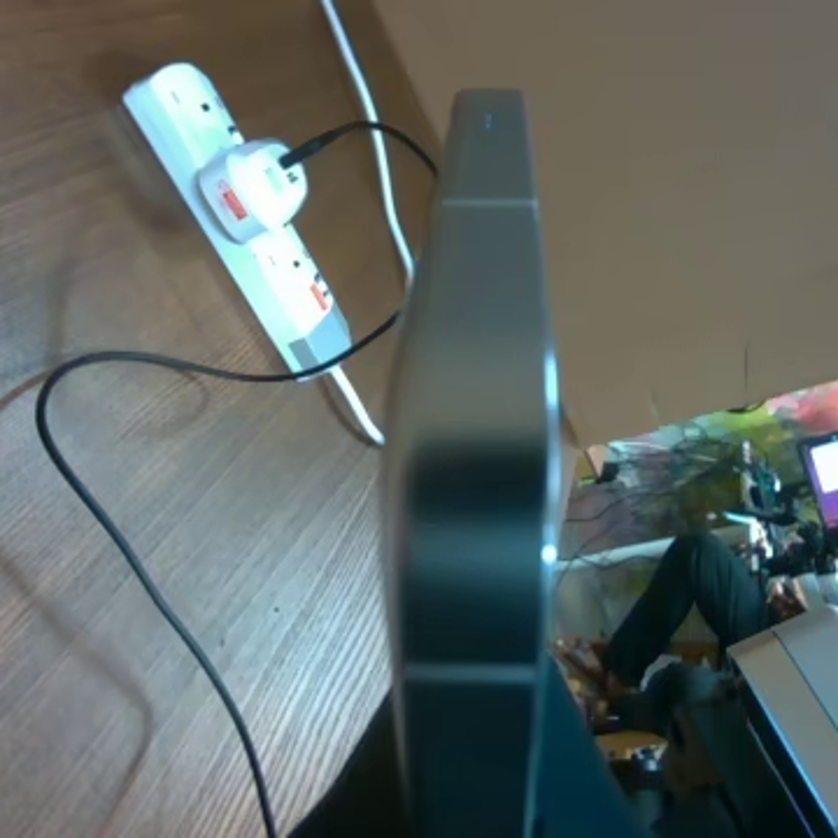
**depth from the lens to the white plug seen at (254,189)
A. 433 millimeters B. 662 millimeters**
A

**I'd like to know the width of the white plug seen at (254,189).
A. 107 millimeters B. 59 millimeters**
B

